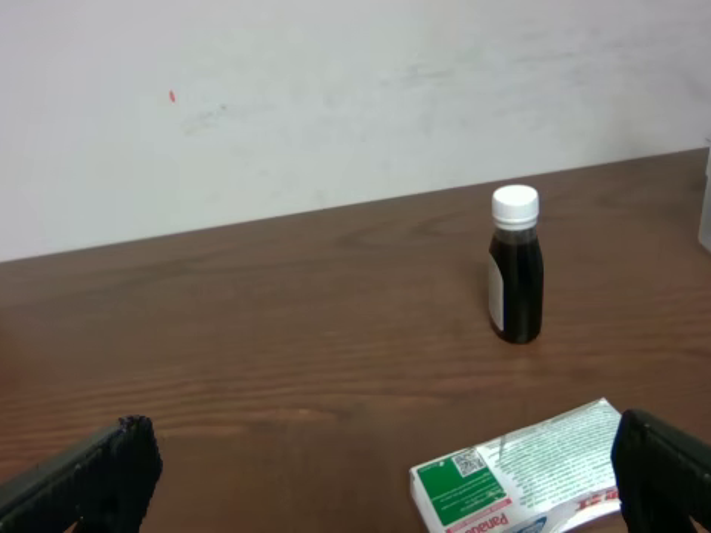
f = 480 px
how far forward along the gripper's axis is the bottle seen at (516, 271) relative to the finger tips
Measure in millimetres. 224
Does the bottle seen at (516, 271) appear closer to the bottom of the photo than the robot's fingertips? no
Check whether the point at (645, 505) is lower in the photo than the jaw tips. yes
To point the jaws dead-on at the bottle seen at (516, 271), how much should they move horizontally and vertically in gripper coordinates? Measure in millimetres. right: 98 and down: 75
